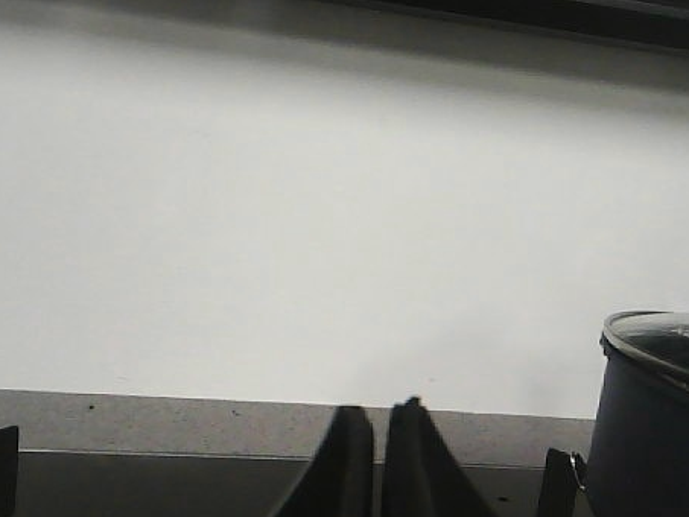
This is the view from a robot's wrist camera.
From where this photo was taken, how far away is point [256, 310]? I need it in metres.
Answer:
approximately 0.566 metres
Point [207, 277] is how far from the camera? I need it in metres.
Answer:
approximately 0.555 metres
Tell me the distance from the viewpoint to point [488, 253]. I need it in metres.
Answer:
approximately 0.579 metres
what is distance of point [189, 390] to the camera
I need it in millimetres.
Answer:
approximately 576 millimetres
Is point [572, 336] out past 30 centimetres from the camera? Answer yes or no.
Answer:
yes
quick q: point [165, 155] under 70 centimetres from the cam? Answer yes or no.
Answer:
yes
